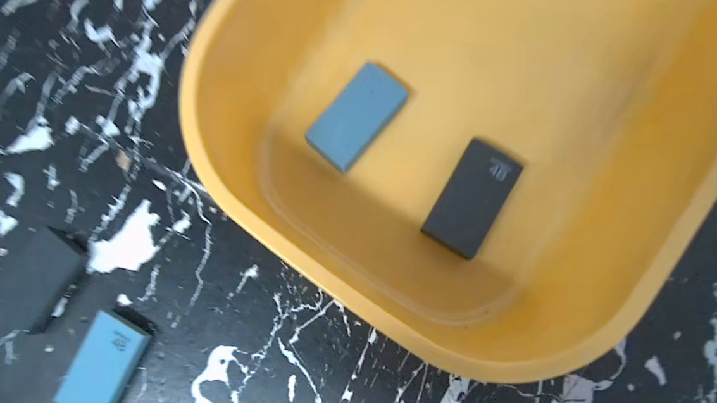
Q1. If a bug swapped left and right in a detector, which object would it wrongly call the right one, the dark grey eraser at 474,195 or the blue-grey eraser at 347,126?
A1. the blue-grey eraser

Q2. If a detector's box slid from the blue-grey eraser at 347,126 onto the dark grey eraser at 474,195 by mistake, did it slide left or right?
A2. right

